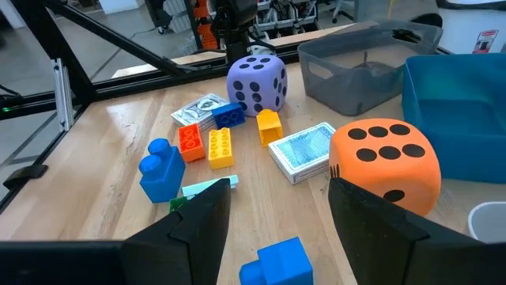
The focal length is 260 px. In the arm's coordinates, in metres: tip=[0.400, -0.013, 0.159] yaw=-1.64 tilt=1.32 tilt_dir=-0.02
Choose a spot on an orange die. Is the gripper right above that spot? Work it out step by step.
Orange die: at (383, 161)
Spot straight below the gripper: below the picture
Gap right in the picture ≈ 0.084 m
Gap up in the picture ≈ 0.086 m
Picture right, in the arm's axes = (cos(yaw), sin(yaw)) = (cos(-1.64), sin(-1.64)) = (-0.069, -0.998)
Picture up, in the arm's axes = (-sin(yaw), cos(yaw)) = (0.998, -0.069)
Move = gap right · picture right + gap up · picture up = 0.084 · (-0.069, -0.998) + 0.086 · (0.998, -0.069) = (0.080, -0.090) m
Goal = tip + move = (0.400, -0.013) + (0.080, -0.090) = (0.480, -0.103) m
Length of the move = √(0.080² + (-0.090)²) = 0.120 m
Lined up (within 0.02 m)? 0.120 ≥ 0.02, so no
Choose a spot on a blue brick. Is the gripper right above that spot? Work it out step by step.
Blue brick: at (276, 260)
Spot straight below the gripper: below the picture
Gap right in the picture ≈ -0.014 m
Gap up in the picture ≈ 0.040 m
Picture right, in the arm's axes = (cos(yaw), sin(yaw)) = (cos(-1.64), sin(-1.64)) = (-0.069, -0.998)
Picture up, in the arm's axes = (-sin(yaw), cos(yaw)) = (0.998, -0.069)
Move = gap right · picture right + gap up · picture up = -0.014 · (-0.069, -0.998) + 0.040 · (0.998, -0.069) = (0.041, 0.011) m
Goal = tip + move = (0.400, -0.013) + (0.041, 0.011) = (0.441, -0.002) m
Length of the move = √(0.041² + 0.011²) = 0.042 m
Lined up (within 0.02 m)? 0.042 ≥ 0.02, so no
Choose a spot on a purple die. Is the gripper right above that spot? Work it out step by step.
Purple die: at (257, 83)
Spot straight below the gripper: below the picture
Gap right in the picture ≈ -0.020 m
Gap up in the picture ≈ 0.289 m
Picture right, in the arm's axes = (cos(yaw), sin(yaw)) = (cos(-1.64), sin(-1.64)) = (-0.069, -0.998)
Picture up, in the arm's axes = (-sin(yaw), cos(yaw)) = (0.998, -0.069)
Move = gap right · picture right + gap up · picture up = -0.020 · (-0.069, -0.998) + 0.289 · (0.998, -0.069) = (0.290, 0.000) m
Goal = tip + move = (0.400, -0.013) + (0.290, 0.000) = (0.690, -0.013) m
Length of the move = √(0.290² + 0.000²) = 0.290 m
Lined up (within 0.02 m)? 0.290 ≥ 0.02, so no
